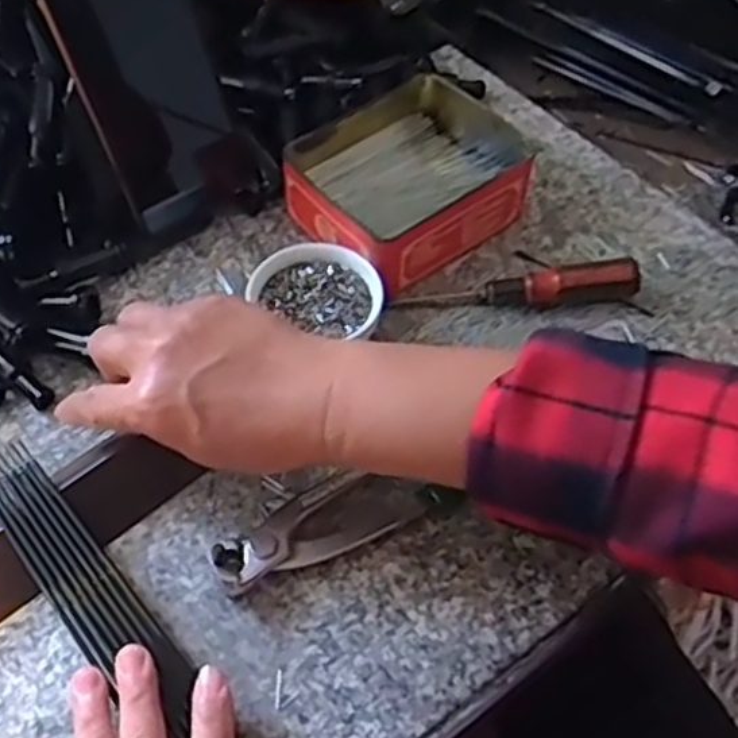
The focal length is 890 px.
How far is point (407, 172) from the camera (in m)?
0.51
